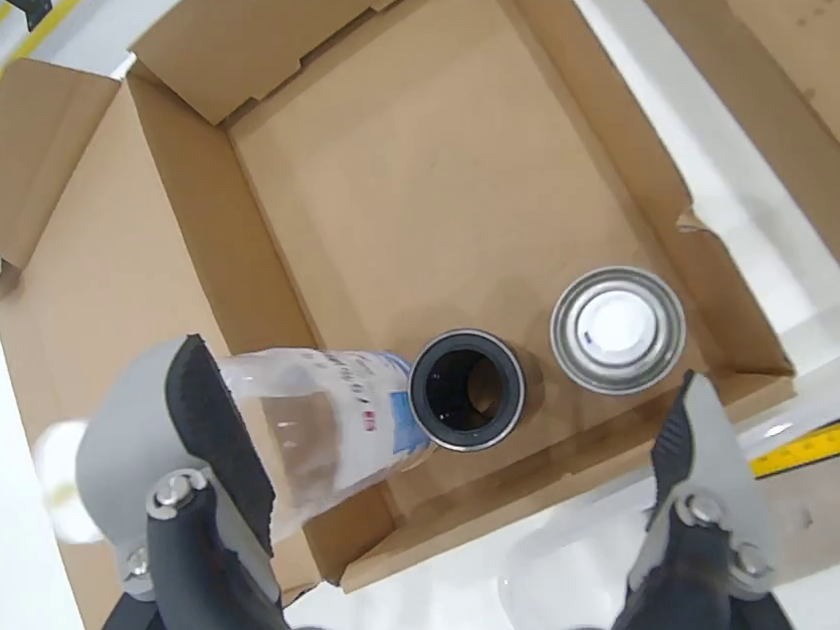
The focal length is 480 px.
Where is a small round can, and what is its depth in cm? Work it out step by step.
Location: (618, 325)
Edge pixels: (550, 330), (686, 330)
Size in pixels = 686 - 550 = 136 px
True size ≈ 4.3 cm
Depth = focal length × true size / size in pixels = 480 × 4.3 / 136 = 15.2 cm
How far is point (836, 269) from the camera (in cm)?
22.0
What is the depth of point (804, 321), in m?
0.224
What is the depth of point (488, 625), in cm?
26.5
